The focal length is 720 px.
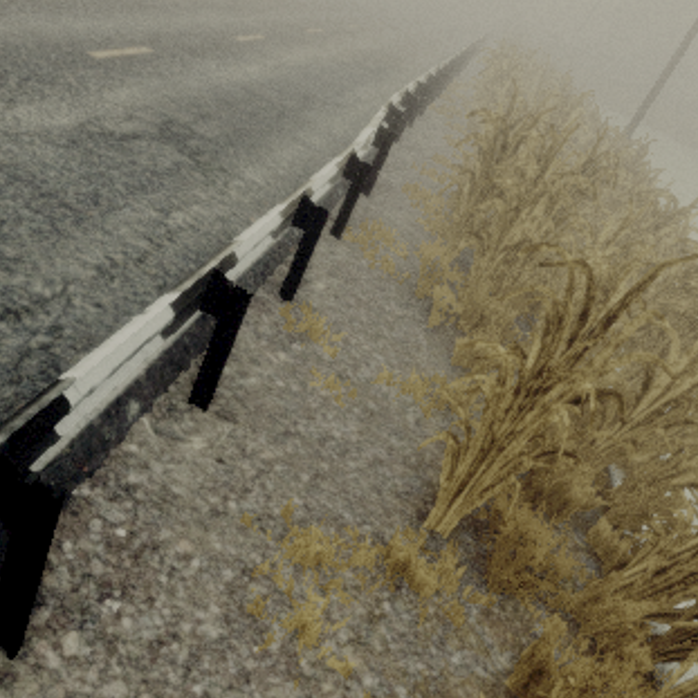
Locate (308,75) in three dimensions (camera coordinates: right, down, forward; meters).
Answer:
(-0.89, -5.56, 14.49)

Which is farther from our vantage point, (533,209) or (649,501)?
(533,209)

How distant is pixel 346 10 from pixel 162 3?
17410 mm

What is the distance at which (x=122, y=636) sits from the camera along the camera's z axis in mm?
3076

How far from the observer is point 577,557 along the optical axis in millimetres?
5046

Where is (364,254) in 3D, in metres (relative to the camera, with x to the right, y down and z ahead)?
(0.13, -1.05, 8.01)

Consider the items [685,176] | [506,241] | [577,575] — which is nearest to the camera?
[577,575]

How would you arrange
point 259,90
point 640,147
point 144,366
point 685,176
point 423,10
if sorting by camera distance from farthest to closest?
point 423,10 > point 685,176 > point 640,147 > point 259,90 > point 144,366

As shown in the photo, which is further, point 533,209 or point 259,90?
point 259,90

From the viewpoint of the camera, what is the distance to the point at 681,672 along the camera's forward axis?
4068mm

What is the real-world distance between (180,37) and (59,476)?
1116 centimetres

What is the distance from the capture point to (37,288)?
15.0ft

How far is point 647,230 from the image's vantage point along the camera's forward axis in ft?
35.6

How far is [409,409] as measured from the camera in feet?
18.7

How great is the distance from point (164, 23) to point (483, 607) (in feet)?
40.8

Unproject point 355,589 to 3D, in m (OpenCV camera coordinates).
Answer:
(0.02, 1.29, 3.90)

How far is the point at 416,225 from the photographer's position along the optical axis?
979 cm

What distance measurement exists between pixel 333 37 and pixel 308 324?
17.5 meters

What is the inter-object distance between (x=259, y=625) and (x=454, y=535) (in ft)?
5.34

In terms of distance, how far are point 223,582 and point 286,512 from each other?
638mm

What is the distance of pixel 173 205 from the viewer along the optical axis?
6572 millimetres

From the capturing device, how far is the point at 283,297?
248 inches

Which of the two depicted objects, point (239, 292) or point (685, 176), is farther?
point (685, 176)
